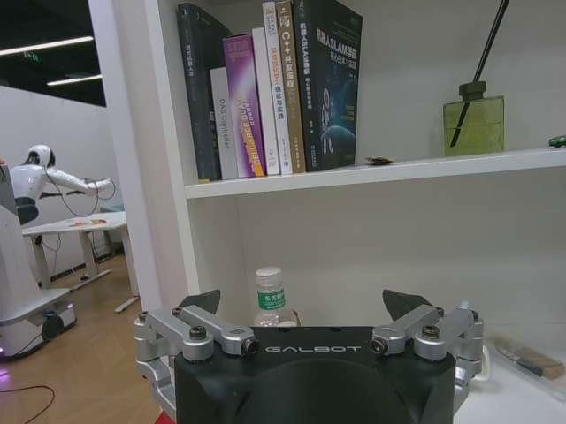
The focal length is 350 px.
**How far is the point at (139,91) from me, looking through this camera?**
I'd say 70.7 cm.

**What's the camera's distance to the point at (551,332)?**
Around 62.4 cm.

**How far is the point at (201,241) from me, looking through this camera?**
Roughly 51.3 cm.

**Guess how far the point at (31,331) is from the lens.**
The camera is 228.3 cm from the point at (31,331).

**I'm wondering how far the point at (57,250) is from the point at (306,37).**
429.1 cm or so.

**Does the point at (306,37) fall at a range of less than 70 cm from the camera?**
Yes.

